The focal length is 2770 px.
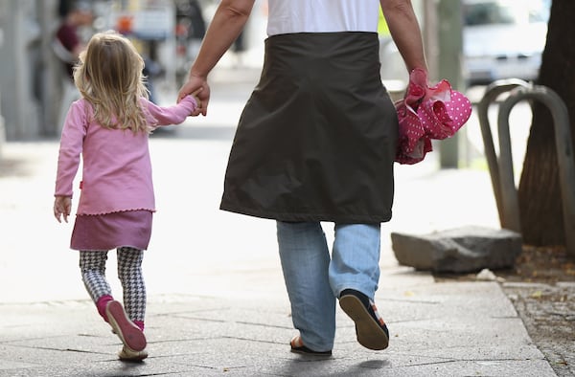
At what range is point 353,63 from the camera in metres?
9.28

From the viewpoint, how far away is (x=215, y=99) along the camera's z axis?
56.0 metres

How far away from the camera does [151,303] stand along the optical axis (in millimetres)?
12622

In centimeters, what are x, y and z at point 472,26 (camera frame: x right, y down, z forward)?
(391, -342, 5835)

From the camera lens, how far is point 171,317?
38.6ft

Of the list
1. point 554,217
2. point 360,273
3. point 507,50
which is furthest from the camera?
point 507,50

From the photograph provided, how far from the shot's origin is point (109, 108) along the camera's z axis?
9.77m

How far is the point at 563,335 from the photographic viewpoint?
10717mm

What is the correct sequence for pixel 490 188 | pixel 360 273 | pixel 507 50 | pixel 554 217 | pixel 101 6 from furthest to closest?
pixel 507 50 → pixel 101 6 → pixel 490 188 → pixel 554 217 → pixel 360 273

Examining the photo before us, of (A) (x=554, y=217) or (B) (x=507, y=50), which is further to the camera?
(B) (x=507, y=50)

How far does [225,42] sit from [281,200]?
0.69 m

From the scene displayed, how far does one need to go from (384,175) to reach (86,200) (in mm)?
1127

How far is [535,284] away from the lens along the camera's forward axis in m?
13.5

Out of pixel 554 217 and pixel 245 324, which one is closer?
pixel 245 324

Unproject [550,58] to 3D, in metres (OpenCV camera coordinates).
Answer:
(1.52, -0.75, 15.99)

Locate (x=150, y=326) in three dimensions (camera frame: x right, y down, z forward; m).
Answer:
(-0.55, 0.56, 11.25)

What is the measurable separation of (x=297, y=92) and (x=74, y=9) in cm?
2887

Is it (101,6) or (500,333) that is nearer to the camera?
(500,333)

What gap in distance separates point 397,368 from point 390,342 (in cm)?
113

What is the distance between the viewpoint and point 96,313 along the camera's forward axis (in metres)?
12.0

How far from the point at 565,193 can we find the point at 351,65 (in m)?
5.78

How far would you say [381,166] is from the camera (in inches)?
369

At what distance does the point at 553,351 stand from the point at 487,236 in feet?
14.5
